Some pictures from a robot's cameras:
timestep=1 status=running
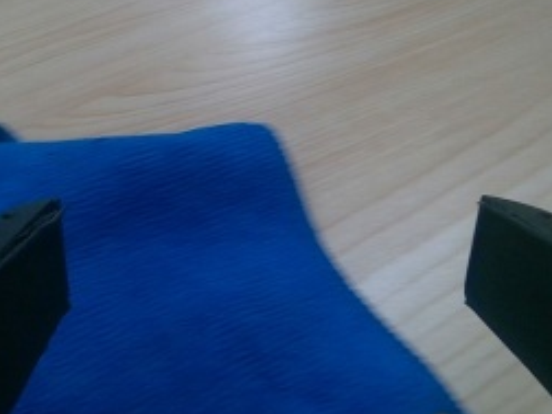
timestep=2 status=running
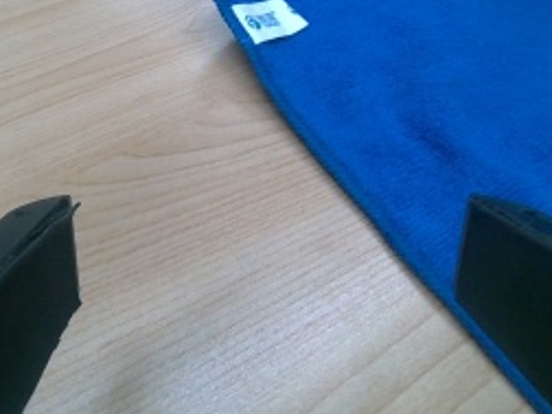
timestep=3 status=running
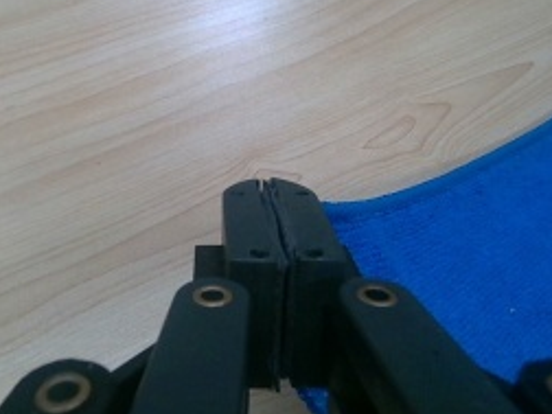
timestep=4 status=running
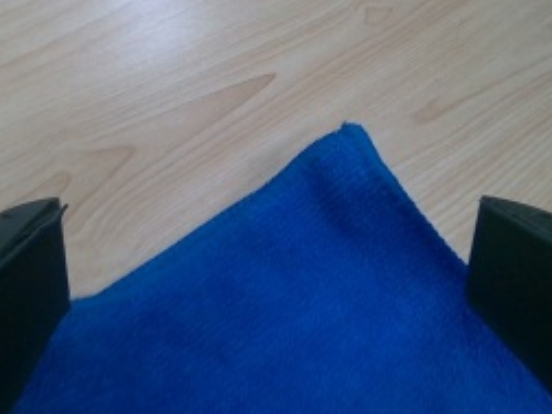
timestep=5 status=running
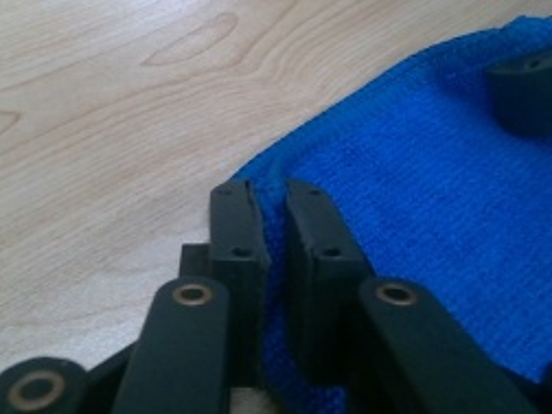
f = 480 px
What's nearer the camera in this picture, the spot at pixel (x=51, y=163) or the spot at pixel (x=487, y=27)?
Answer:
the spot at pixel (x=51, y=163)
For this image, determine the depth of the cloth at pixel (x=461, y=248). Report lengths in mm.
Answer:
109 millimeters
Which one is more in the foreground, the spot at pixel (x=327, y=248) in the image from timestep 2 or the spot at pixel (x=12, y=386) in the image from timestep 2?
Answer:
the spot at pixel (x=12, y=386) in the image from timestep 2
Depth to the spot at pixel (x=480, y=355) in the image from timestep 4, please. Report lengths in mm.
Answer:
153 millimeters
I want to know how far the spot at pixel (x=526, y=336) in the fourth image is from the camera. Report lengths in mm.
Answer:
90 millimeters
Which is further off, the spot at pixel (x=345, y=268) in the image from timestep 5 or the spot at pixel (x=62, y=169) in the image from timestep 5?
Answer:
the spot at pixel (x=62, y=169) in the image from timestep 5
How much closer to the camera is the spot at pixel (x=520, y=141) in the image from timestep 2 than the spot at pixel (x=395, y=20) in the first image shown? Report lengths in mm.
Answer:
50 millimeters
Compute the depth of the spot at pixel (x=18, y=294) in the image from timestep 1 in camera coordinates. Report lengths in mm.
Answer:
71 millimeters
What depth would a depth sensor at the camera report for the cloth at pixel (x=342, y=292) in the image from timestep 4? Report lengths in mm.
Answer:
156 millimeters
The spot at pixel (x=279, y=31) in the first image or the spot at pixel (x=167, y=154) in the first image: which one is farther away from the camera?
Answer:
the spot at pixel (x=279, y=31) in the first image
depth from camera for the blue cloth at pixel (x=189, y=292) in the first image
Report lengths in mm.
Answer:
150 millimeters
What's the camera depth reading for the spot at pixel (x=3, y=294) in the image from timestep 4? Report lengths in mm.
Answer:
69 millimeters
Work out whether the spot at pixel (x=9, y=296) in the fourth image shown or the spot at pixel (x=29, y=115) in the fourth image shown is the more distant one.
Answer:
the spot at pixel (x=29, y=115) in the fourth image shown
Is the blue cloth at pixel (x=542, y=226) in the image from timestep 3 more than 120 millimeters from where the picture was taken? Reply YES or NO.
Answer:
YES
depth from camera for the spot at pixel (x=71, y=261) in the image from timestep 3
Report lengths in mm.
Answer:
175 millimeters
